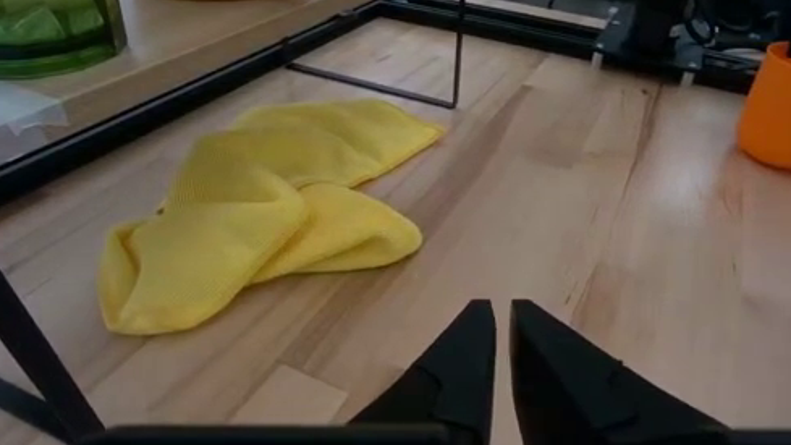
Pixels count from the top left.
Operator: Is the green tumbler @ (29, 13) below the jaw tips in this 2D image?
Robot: no
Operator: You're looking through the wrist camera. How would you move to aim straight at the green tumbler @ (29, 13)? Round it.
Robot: 6in left and 3in up
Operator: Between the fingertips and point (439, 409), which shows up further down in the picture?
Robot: point (439, 409)
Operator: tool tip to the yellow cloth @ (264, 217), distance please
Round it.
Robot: approx. 9in
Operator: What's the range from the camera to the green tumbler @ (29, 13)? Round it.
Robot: approx. 7in
